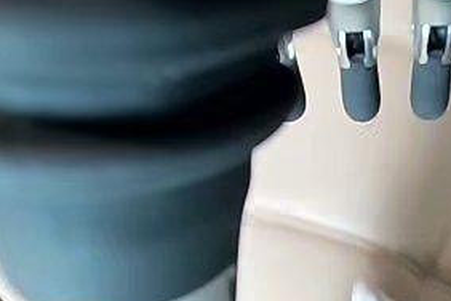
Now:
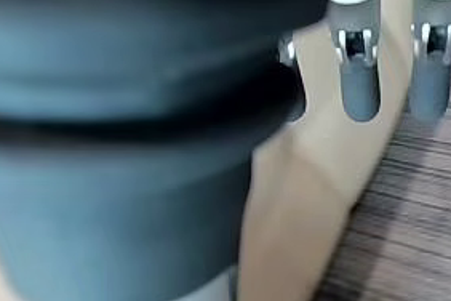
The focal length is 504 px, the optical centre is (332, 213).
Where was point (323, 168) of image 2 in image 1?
out of view
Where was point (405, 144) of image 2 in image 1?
out of view
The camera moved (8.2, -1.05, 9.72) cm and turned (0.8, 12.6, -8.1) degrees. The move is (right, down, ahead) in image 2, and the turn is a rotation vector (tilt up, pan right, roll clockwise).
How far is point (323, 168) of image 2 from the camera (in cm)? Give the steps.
In image 1: out of view, so can't triangulate
Depth ≈ 51.0 cm
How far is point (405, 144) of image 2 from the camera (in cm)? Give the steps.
In image 1: out of view, so can't triangulate
Depth ≈ 70.4 cm
